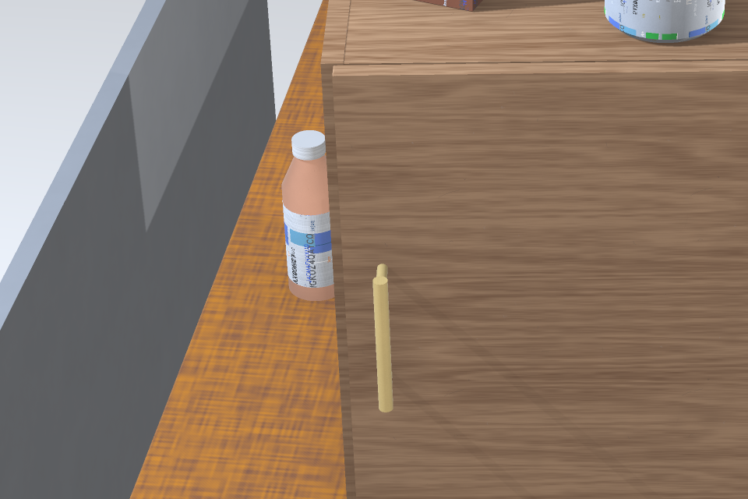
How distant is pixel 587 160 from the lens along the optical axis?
1665 millimetres

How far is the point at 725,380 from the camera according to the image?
5.801 feet

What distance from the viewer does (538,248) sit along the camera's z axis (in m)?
1.709

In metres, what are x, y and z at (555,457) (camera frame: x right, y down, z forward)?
(0.140, 0.161, 1.817)

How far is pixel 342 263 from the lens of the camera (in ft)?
5.714

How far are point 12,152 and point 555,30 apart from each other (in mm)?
2274

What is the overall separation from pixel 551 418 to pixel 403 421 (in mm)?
113

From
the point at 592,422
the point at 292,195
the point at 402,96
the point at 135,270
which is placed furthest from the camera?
the point at 135,270

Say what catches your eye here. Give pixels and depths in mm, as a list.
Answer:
- bottle (308,219): 2095 mm

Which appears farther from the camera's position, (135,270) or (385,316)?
(135,270)

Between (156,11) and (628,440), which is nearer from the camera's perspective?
(628,440)

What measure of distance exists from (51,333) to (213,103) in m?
0.605

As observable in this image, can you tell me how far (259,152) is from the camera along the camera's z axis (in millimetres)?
2844

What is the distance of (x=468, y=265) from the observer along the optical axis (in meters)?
1.720

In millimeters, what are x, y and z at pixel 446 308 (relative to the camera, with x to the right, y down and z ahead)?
(54, 44, 1743)

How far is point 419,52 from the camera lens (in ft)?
5.431

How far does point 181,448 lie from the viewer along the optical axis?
77.74 inches

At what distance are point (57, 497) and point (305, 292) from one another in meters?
0.289
